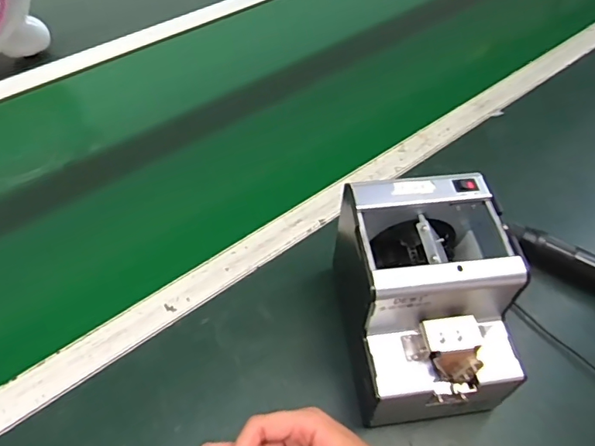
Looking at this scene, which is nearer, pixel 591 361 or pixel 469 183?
pixel 469 183

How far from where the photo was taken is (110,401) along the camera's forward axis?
1.504 feet

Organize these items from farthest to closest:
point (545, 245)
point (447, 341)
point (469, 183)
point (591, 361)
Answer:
1. point (545, 245)
2. point (591, 361)
3. point (469, 183)
4. point (447, 341)

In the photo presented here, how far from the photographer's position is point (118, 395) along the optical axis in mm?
461

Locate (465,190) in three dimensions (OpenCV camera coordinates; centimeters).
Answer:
(14.6, -2.9, 42.8)

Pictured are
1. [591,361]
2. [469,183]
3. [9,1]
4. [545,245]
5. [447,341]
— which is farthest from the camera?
[9,1]

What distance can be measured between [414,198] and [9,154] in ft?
2.773

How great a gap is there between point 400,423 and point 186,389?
19.8 cm

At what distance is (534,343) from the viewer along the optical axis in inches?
19.94

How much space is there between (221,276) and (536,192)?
40.8cm

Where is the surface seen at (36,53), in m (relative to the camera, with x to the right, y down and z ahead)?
(-0.391, -0.254, 0.770)

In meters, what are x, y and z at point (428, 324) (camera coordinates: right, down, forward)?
(0.106, 0.082, 0.399)

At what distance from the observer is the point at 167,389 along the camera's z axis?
467mm

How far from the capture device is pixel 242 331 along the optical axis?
50.7 cm

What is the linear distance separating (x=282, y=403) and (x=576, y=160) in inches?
20.05

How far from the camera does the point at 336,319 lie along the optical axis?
0.509 m

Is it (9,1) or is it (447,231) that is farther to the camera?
(9,1)

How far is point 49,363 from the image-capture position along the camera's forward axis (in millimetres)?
487

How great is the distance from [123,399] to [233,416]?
10.0 cm

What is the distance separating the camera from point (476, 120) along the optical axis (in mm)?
703

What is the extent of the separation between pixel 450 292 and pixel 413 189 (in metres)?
0.096

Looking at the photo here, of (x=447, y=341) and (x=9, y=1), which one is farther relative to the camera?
(x=9, y=1)

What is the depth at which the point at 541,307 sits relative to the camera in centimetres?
51.6
